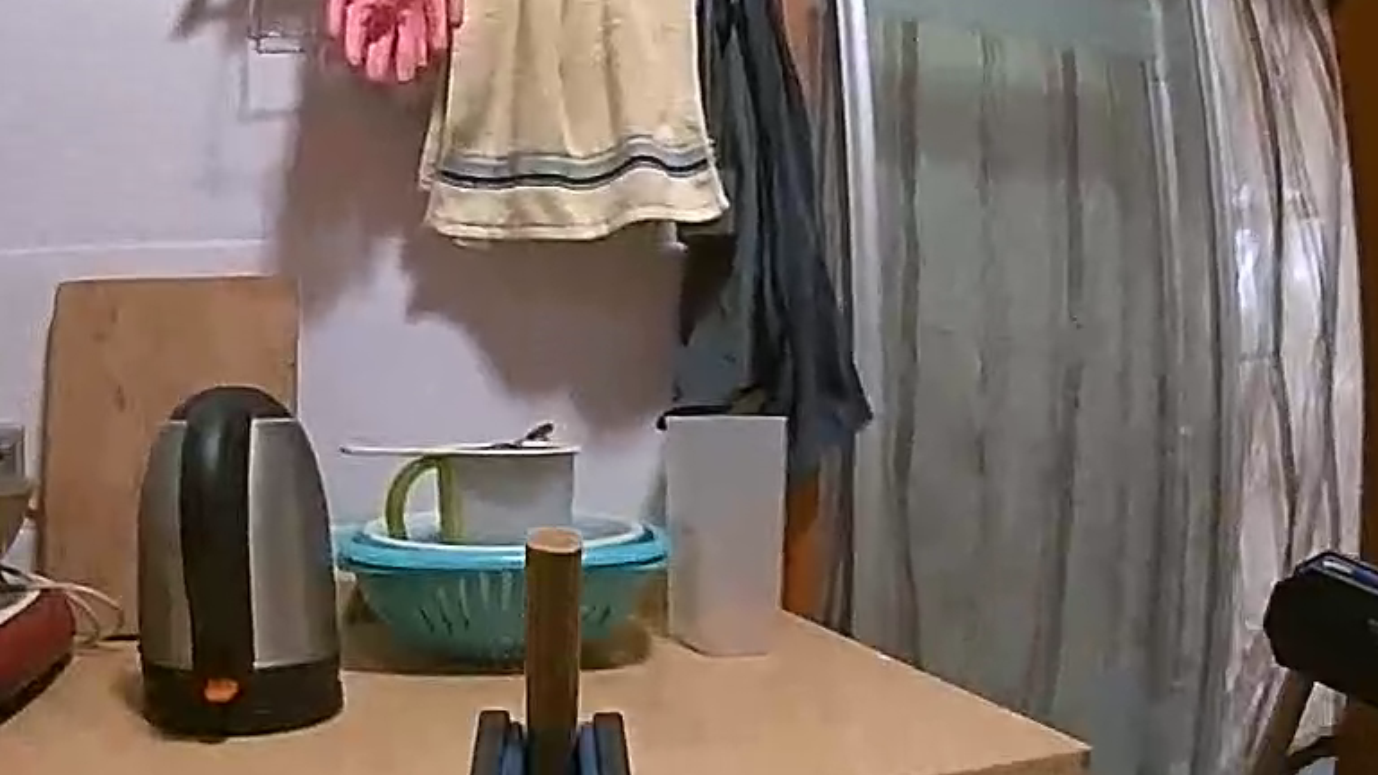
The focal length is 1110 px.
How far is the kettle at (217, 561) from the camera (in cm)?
77.1
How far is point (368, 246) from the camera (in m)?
1.112
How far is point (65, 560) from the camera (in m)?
1.002
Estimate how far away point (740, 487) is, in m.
0.956
